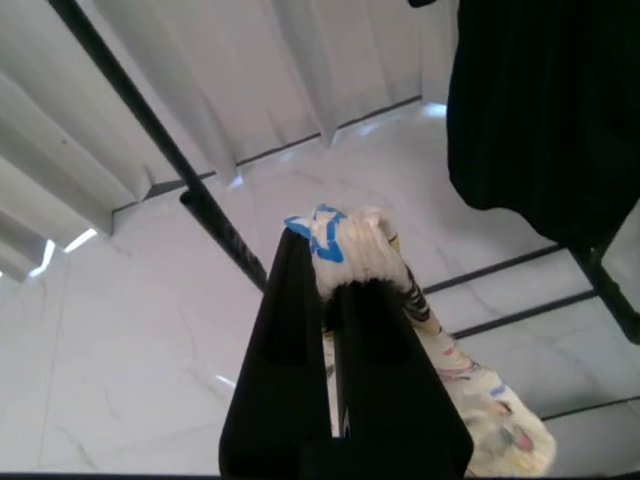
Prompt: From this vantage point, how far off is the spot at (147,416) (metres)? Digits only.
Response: 1.24

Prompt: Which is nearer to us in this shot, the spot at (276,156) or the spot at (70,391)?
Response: spot at (70,391)

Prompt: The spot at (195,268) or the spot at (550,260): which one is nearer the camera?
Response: spot at (550,260)

